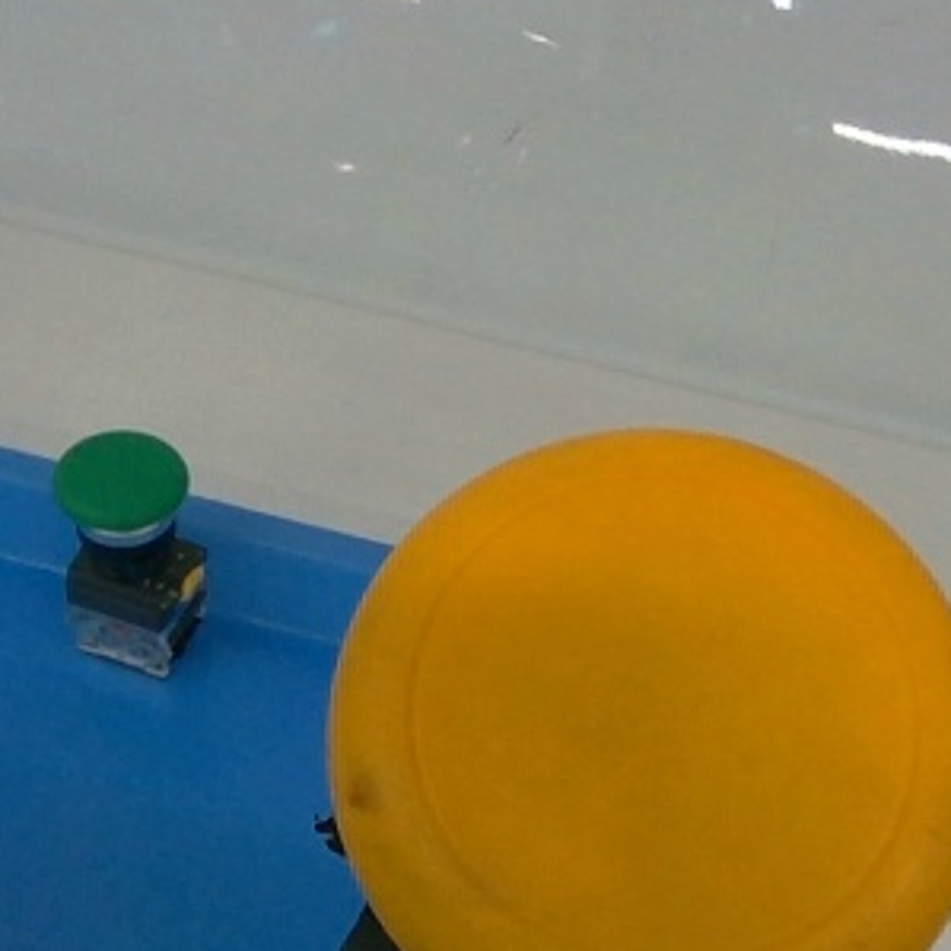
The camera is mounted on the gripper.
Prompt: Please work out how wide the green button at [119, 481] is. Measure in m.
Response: Best guess: 0.037 m.

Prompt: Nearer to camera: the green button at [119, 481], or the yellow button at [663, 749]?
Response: The yellow button sits closer.

